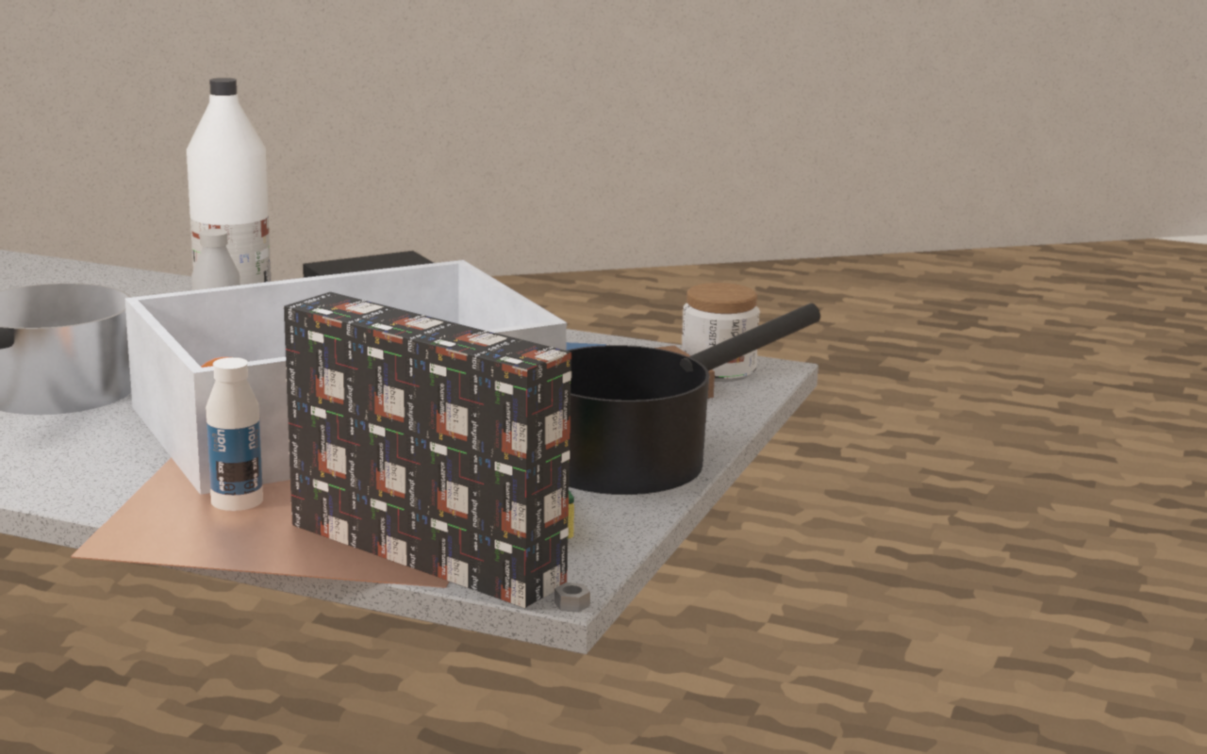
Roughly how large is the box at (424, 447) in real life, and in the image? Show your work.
Physical size ≈ 21.7 cm
Endpoints: (396, 562), (455, 323)
Size in pixels = √((455 - 396)² + (562 - 323)²) = 246 px
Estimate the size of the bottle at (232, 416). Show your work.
Physical size ≈ 14.1 cm
Endpoints: (230, 358), (237, 509)
Size in pixels = √((237 - 230)² + (509 - 358)²) = 151 px
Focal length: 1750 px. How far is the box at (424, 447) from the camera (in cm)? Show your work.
Depth = focal length × physical size / size in pixels = 1750 × 21.7 / 246 = 154.4 cm
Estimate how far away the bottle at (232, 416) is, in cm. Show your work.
Depth = focal length × physical size / size in pixels = 1750 × 14.1 / 151 = 163.4 cm
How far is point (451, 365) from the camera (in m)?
1.41
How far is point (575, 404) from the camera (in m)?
1.64
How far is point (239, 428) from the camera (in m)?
1.58
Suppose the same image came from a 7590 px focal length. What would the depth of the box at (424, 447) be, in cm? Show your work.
Depth = focal length × physical size / size in pixels = 7590 × 21.7 / 246 = 669.5 cm
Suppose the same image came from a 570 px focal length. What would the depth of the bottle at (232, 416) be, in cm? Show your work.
Depth = focal length × physical size / size in pixels = 570 × 14.1 / 151 = 53.2 cm
